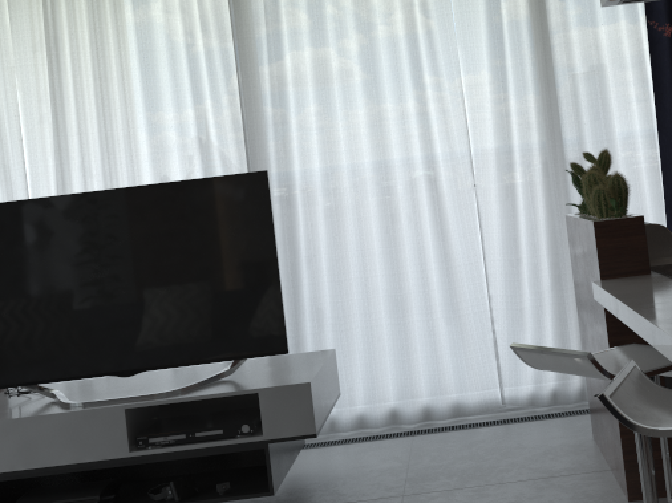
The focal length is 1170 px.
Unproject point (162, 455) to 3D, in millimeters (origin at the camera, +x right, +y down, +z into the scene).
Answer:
(-615, 729, 4402)

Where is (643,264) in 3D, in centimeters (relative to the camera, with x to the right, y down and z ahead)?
(105, 5, 396)

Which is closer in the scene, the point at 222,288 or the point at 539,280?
the point at 222,288

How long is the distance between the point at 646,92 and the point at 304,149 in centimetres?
171

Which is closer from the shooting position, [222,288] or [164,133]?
[222,288]

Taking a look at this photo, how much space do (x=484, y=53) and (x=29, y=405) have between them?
2.66m

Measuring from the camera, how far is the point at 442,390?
5.81 m

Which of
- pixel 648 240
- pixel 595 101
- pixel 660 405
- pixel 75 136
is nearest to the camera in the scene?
pixel 660 405

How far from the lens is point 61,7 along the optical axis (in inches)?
235

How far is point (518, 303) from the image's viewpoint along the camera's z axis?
5726mm

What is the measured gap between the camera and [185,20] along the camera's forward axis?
584cm

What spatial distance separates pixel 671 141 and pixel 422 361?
163 cm

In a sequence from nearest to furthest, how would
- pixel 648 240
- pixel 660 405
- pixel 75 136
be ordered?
pixel 660 405 < pixel 648 240 < pixel 75 136

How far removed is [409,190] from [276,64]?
0.90m

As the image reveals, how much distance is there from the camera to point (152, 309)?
4588 mm

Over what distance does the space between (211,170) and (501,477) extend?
220 cm

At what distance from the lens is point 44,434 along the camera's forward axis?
14.6ft

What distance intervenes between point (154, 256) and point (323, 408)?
0.86 meters

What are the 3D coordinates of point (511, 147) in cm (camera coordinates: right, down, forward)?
(86, -51, 571)

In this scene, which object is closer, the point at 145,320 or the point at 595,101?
the point at 145,320

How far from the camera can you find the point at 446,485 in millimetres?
4616

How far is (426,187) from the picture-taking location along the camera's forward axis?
5.79 m

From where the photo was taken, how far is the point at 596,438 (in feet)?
16.0
